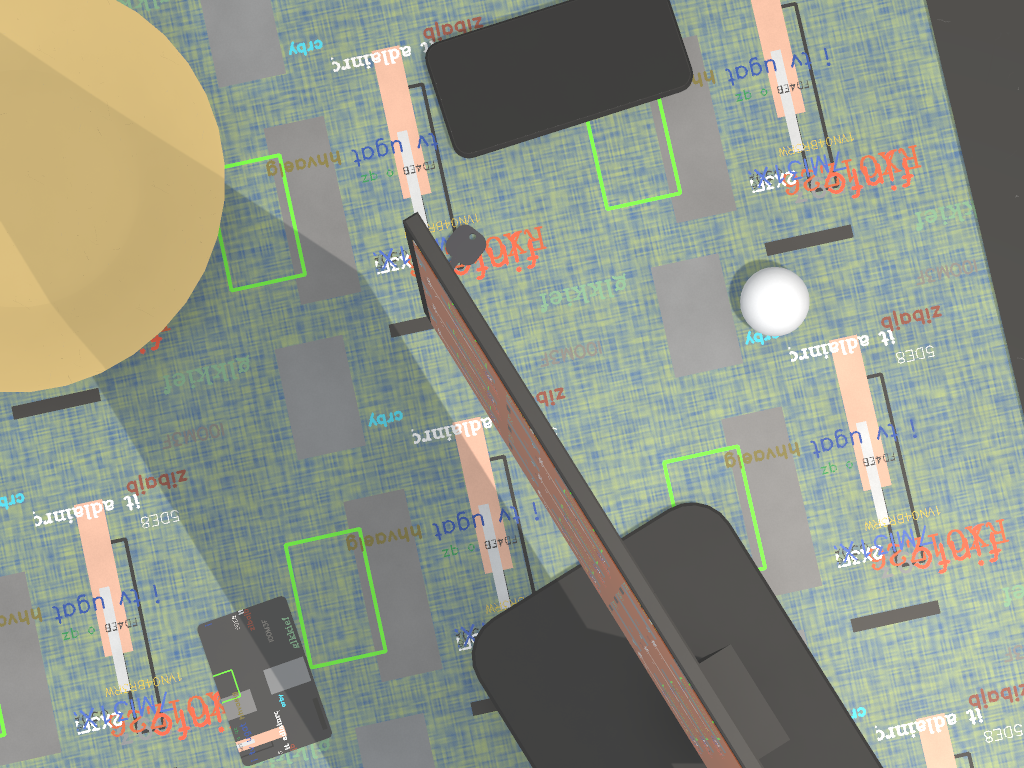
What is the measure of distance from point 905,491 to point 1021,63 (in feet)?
3.008

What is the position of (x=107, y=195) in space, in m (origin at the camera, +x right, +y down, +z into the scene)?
(-0.235, -0.110, 1.985)

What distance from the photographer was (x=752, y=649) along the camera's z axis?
6.398ft

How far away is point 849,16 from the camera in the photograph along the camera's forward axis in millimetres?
1998

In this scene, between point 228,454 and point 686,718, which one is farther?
point 228,454

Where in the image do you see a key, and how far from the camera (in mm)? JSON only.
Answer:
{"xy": [465, 246], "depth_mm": 1982}

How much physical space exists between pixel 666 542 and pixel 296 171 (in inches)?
12.02

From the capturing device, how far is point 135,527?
77.51 inches

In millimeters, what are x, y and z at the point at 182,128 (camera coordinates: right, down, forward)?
(-191, -148, 1977)

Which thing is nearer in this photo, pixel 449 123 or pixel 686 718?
pixel 686 718

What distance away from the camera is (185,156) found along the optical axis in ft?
6.483

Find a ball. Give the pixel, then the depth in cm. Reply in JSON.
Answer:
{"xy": [774, 301], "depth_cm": 194.1}

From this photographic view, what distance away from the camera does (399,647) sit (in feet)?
6.433

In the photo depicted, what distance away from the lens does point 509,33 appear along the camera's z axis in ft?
6.528

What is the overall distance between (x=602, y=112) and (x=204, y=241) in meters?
0.243

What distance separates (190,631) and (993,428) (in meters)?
0.478

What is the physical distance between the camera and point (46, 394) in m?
1.977

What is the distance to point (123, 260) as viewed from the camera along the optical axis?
6.494 ft
